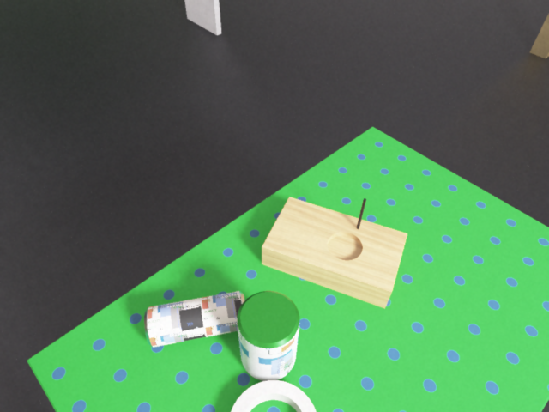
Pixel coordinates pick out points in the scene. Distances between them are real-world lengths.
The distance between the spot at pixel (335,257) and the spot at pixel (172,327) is 250 mm.
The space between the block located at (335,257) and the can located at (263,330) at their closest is 95 mm.
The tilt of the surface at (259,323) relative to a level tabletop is 0°.
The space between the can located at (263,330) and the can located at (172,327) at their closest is 4 mm.
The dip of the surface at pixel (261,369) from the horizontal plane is 90°.
